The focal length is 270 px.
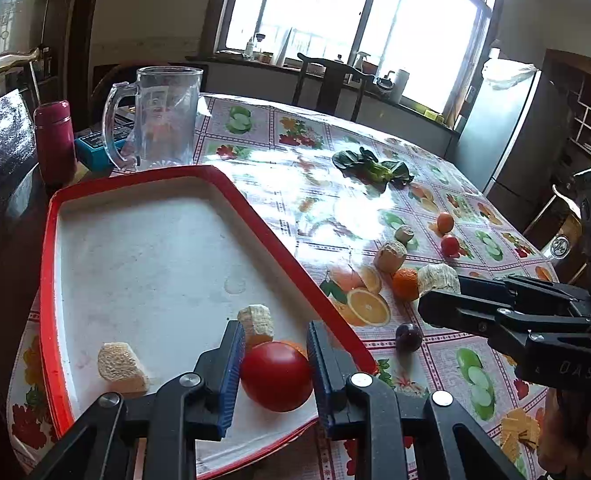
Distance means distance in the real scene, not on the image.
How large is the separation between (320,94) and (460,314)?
1.58 m

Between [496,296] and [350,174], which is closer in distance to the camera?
[496,296]

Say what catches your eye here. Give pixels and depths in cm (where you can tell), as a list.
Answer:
- dark plum (409, 337): 21.6 cm
- red tomato (277, 377): 9.4 cm
- clear glass mug (166, 117)
- red flask (54, 140): 27.0 cm

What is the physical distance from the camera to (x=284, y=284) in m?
0.24

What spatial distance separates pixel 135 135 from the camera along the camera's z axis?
27.1 centimetres

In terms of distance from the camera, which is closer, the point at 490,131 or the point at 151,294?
the point at 151,294

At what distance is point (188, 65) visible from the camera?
4.328 ft

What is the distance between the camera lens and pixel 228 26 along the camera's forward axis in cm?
130.1

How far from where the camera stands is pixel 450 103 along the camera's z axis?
1.62m

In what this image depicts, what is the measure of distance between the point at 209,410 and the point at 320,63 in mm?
1652

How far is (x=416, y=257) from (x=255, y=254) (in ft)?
0.73

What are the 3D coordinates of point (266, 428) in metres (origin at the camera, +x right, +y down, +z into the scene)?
(-0.017, 0.121, 0.144)

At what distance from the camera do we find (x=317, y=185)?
1.385ft

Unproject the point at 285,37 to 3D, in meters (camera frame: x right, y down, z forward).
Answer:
(-0.033, -1.245, 1.339)

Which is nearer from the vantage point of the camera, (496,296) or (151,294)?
(496,296)

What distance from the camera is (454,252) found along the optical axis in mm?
374

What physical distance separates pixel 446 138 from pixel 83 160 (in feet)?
6.88

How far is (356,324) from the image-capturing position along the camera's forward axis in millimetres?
235
